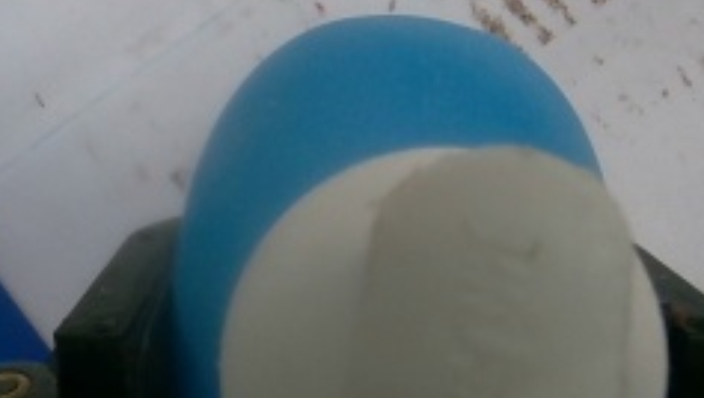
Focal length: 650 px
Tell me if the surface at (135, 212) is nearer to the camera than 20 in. Yes.
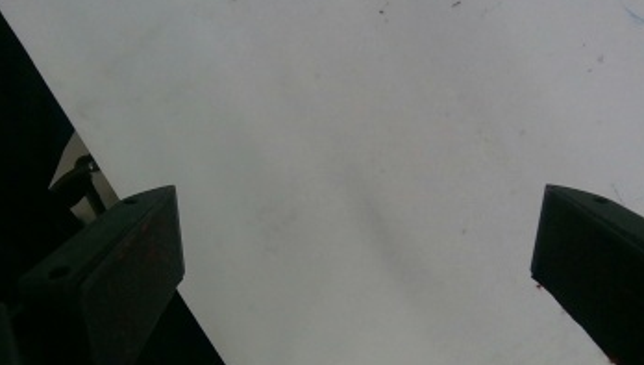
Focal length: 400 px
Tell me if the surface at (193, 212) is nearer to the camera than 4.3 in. No.
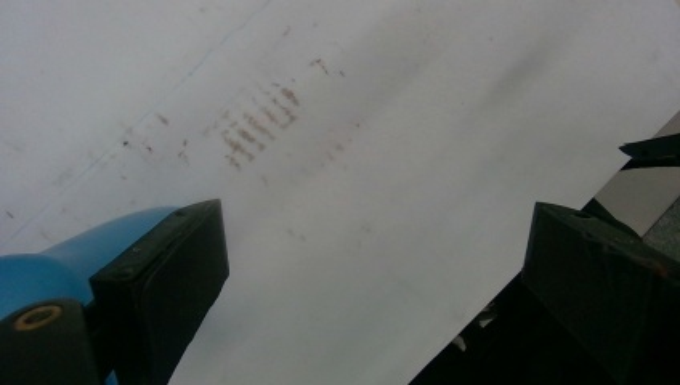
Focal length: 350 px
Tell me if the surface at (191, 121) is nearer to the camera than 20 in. Yes.
